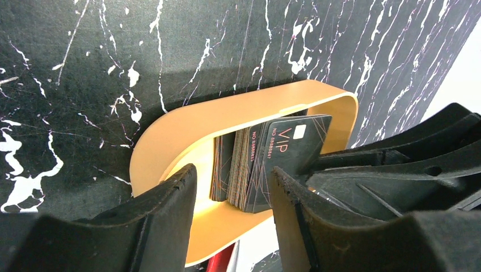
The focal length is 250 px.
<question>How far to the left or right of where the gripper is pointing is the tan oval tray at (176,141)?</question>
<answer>Left: 2.7 centimetres</answer>
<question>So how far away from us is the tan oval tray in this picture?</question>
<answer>11.8 centimetres</answer>
